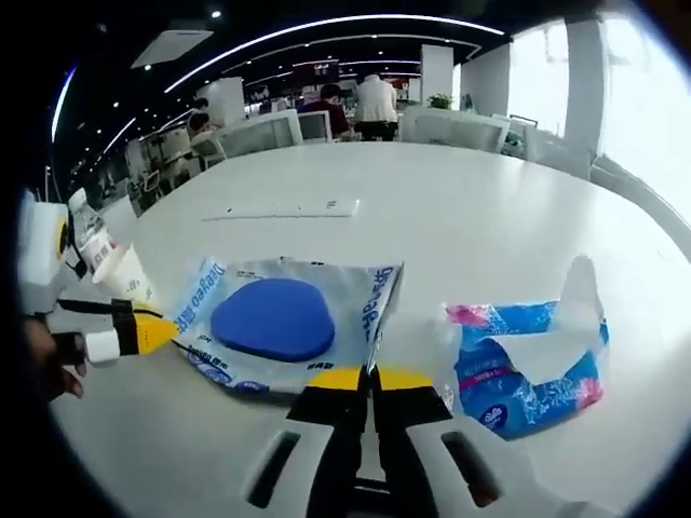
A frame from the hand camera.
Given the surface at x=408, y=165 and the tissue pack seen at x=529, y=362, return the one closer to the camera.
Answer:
The tissue pack seen at x=529, y=362
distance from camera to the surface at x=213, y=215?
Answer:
36.3 centimeters
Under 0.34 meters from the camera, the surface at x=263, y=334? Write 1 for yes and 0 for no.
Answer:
1
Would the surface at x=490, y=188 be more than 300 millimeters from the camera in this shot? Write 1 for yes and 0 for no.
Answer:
1
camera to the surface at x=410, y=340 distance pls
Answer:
16.5 centimeters
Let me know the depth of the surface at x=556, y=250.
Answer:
24.3 centimeters
